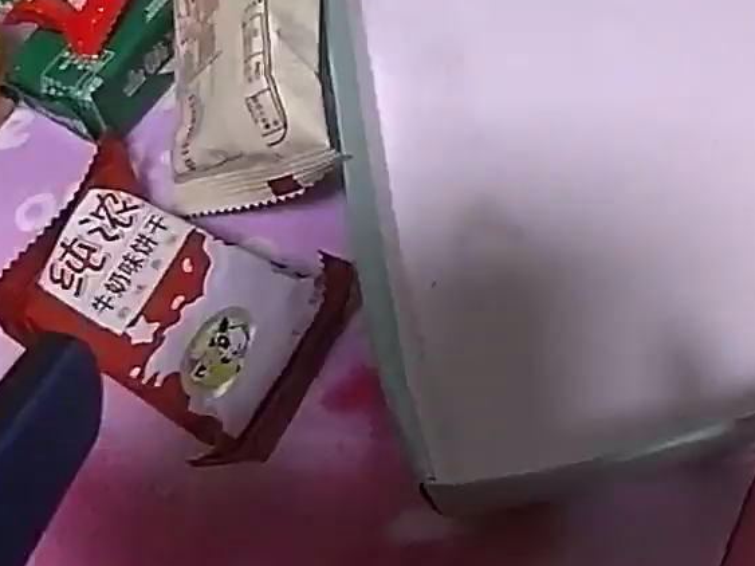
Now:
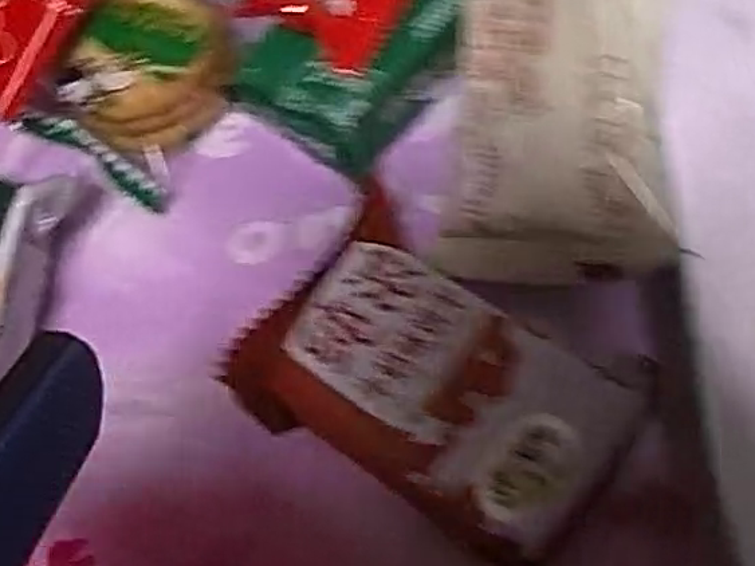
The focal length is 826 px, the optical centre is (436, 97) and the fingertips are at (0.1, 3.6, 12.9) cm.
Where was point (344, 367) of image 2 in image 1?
[80, 291]
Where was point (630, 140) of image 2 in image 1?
[279, 66]
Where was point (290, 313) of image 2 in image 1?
[40, 254]
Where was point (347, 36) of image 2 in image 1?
[85, 27]
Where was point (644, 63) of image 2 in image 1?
[292, 2]
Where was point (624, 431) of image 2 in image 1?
[312, 319]
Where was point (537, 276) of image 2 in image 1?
[248, 200]
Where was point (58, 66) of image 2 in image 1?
out of view
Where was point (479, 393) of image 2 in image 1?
[182, 297]
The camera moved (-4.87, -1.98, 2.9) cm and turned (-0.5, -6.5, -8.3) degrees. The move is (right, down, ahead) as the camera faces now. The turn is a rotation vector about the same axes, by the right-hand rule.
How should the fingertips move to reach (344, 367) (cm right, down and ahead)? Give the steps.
Match in image 1: (80, 291)
Lens distortion: too large to triangulate
Depth by eye ≈ 15.1 cm
Right of the camera ≈ -1.8 cm
Down from the camera ≈ 5.2 cm
Offset = (right, down, depth) − fingertips = (-1.8, 5.2, 15.1) − (0.1, 3.6, 12.9) = (-1.9, 1.6, 2.2) cm
If I closed now, would that point be between the fingertips? no
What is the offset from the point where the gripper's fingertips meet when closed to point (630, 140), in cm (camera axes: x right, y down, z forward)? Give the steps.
Match in image 1: (279, 66)
Lens distortion: small
Without the rotation = (279, 66) rotated by (0.5, 6.5, 8.3) degrees = (381, 44)
Shift in x = 381 − 630 = -249 px
Pixels from centre = 381 − 436 = -55 px
Depth = (focal length × move right − pixels from centre × move ahead) / shift = (826 × (-4.87) − (-55) × 2.9) / (-249) = (-4022.62 − (-159.5)) / (-249) = -3863.12 / (-249) = 15.5 cm
Right of the camera = (x − centre x) × depth / focal length = (630 − 436) × 15.5 / 826 = 3.6 cm
Down from the camera = (y − centre y) × depth / focal length = (140 − 97) × 15.5 / 826 = 0.8 cm
Offset = (right, down, depth) − fingertips = (3.6, 0.8, 15.5) − (0.1, 3.6, 12.9) = (3.5, -2.8, 2.6) cm
If I closed now, would that point be between the fingertips? no
